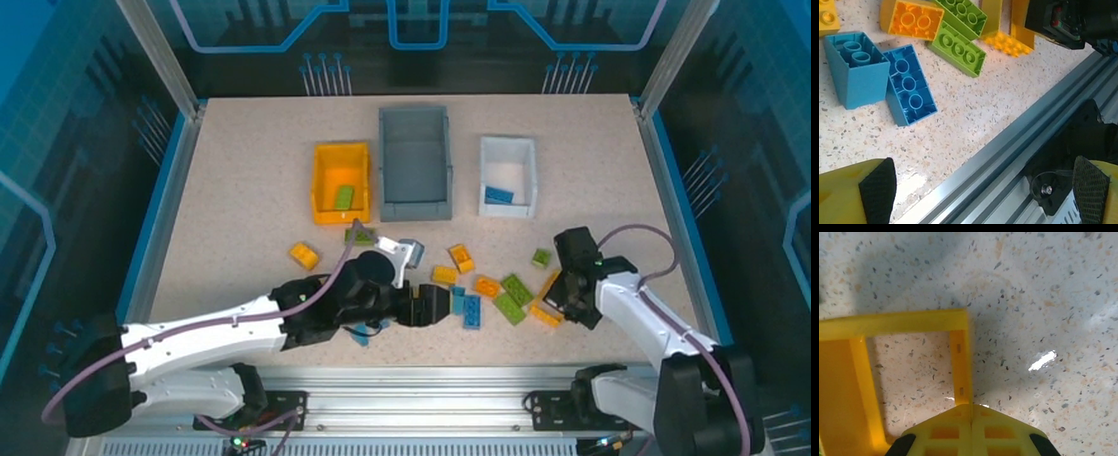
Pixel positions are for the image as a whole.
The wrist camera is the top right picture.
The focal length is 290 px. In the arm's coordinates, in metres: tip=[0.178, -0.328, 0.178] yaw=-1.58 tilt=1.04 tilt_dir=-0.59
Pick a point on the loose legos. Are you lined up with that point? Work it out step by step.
Loose legos: pixel (911, 85)
Spot straight below the gripper: (833, 169)
Gap right in the image ≈ 0.045 m
Gap up in the image ≈ 0.069 m
Image right, in the arm's axes = (cos(yaw), sin(yaw)) = (cos(-1.58), sin(-1.58)) = (-0.009, -1.000)
Image up, in the arm's axes = (-sin(yaw), cos(yaw)) = (1.000, -0.009)
Move = gap right × image right + gap up × image up = 0.045 × (-0.009, -1.000) + 0.069 × (1.000, -0.009) = (0.069, -0.046) m
Goal = tip + move = (0.178, -0.328) + (0.069, -0.046) = (0.247, -0.374) m
Length of the move = √(0.069² + (-0.046)²) = 0.083 m
Lined up (within 0.02 m)? 0.083 ≥ 0.02, so no
